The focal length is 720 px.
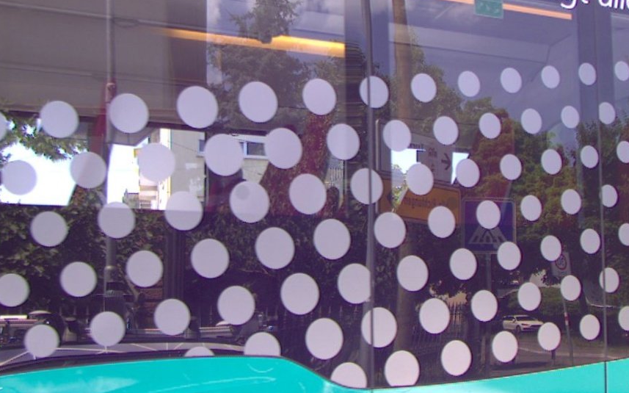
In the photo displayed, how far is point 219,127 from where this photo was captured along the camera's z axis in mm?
2426

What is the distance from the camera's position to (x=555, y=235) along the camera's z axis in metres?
2.81

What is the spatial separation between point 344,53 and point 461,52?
457 mm

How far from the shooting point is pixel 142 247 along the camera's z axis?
2241 mm

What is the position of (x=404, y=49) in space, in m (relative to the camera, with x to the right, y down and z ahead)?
(0.33, -0.51, 2.73)

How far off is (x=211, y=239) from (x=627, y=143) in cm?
209

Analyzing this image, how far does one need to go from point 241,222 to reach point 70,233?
531 mm

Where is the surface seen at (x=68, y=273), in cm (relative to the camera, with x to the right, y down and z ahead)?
(-74, 23, 216)

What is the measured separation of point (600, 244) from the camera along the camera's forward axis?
115 inches

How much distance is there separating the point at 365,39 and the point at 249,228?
2.92ft

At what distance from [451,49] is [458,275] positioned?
2.65 feet

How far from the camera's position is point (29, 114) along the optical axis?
218 centimetres

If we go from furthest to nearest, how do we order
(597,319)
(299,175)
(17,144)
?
1. (597,319)
2. (299,175)
3. (17,144)

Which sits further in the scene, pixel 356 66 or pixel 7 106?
pixel 356 66

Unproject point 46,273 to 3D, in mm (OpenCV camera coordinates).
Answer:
(-811, 226, 2159)

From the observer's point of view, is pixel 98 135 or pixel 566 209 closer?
pixel 98 135

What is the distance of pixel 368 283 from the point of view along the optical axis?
2.55 meters

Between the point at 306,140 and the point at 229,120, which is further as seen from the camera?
the point at 306,140

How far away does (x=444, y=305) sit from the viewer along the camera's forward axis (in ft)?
8.54

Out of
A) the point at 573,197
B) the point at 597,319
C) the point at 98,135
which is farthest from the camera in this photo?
the point at 573,197

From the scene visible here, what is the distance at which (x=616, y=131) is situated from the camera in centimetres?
321

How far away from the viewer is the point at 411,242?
272 centimetres

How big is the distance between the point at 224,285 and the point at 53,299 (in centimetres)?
53
